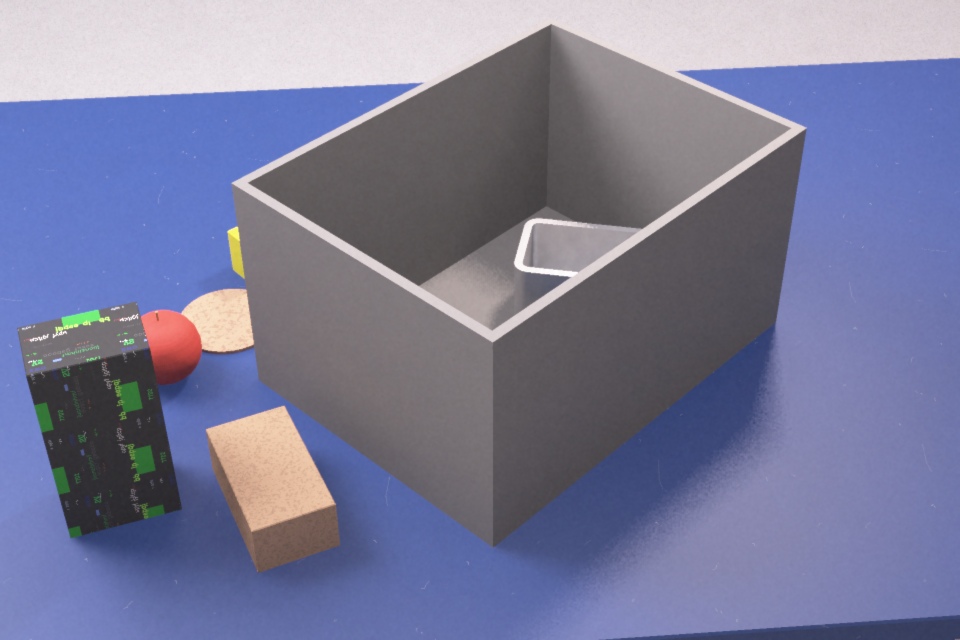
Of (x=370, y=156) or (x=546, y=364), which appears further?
(x=370, y=156)

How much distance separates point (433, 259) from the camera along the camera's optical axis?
1.45 meters

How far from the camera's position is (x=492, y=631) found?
1.12 m

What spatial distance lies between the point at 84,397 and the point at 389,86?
75.9cm

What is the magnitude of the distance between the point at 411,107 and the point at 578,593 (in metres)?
0.47

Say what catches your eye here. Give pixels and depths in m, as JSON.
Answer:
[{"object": "box", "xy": [273, 488], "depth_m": 1.171}]

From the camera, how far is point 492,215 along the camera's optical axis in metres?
1.49

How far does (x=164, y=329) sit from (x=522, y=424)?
371mm

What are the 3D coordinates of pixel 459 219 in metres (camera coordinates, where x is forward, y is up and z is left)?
(1.452, 0.101, 0.021)

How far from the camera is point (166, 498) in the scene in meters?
1.21

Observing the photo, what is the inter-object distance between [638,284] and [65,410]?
461mm

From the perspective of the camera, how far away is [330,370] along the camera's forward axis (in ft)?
4.07

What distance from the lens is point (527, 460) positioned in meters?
1.16

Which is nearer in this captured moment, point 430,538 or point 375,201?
point 430,538

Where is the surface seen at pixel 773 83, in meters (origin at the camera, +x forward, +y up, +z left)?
(1.761, 0.287, -0.357)

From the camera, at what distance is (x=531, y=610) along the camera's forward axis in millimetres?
1135

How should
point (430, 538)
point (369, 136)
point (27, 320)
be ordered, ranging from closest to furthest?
point (430, 538)
point (369, 136)
point (27, 320)

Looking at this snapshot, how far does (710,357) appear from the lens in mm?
1333
